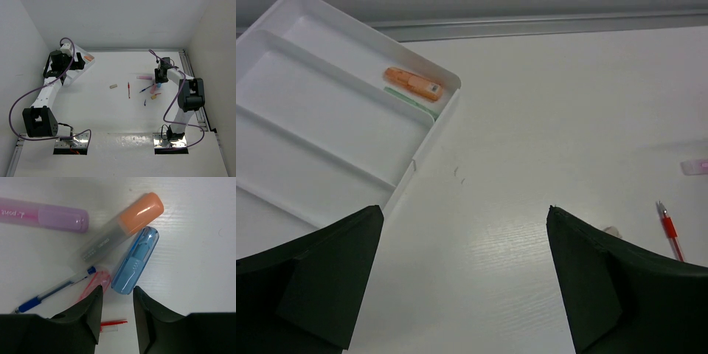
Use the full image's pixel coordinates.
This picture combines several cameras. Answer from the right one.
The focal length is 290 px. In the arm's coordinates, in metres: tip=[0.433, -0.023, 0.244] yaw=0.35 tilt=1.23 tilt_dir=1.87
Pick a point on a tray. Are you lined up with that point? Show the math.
Tray: pixel (309, 126)
Where the gripper would land if lowered vertically: (444, 255)
Error right in the picture ≈ -0.181 m
Error up in the picture ≈ 0.162 m
Picture right, in the arm's axes = (cos(yaw), sin(yaw)) = (cos(0.35), sin(0.35)) = (0.939, 0.343)
Picture up, in the arm's axes = (-sin(yaw), cos(yaw)) = (-0.343, 0.939)
Move = error right × picture right + error up × picture up = -0.181 × (0.939, 0.343) + 0.162 × (-0.343, 0.939) = (-0.226, 0.090) m
New position = tip + move = (0.433, -0.023) + (-0.226, 0.090) = (0.207, 0.067) m
Length of the move = √((-0.226)² + 0.090²) = 0.243 m
Lined up (within 0.02 m)? 0.243 ≥ 0.02, so no
